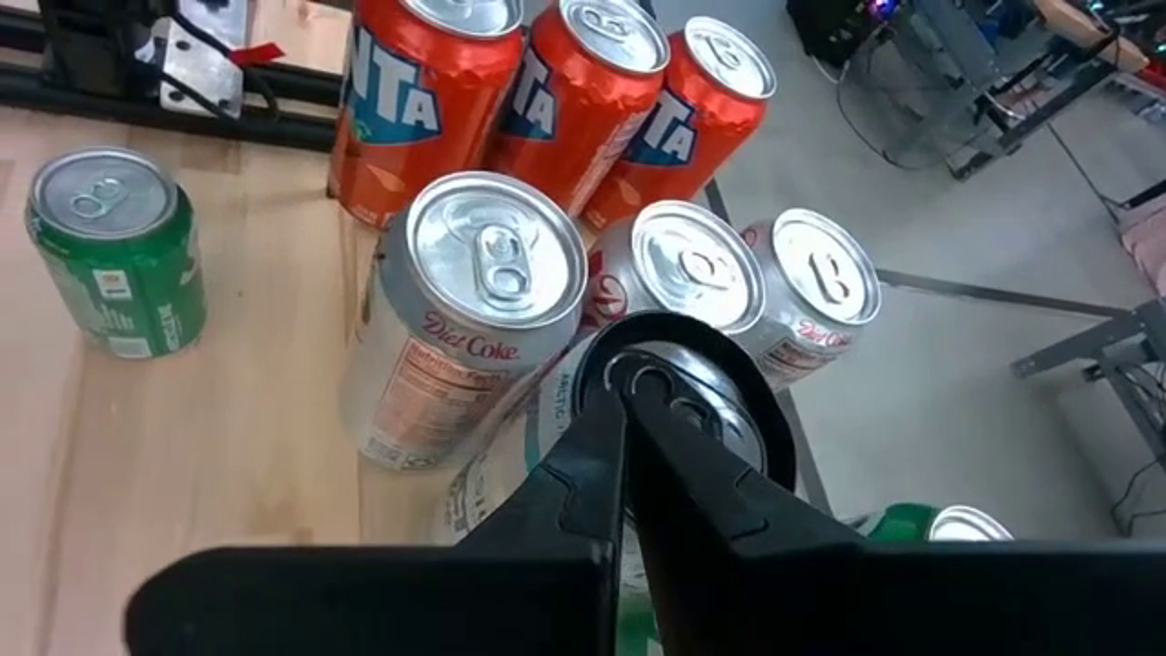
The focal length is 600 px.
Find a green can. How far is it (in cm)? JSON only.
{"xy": [112, 215], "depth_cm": 26.8}
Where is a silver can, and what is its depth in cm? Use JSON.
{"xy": [476, 285], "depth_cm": 16.0}
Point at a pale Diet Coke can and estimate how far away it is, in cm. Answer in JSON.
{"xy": [669, 261], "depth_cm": 19.6}
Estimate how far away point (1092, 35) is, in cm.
225.6
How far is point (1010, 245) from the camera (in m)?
2.854
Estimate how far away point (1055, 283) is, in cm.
285.9
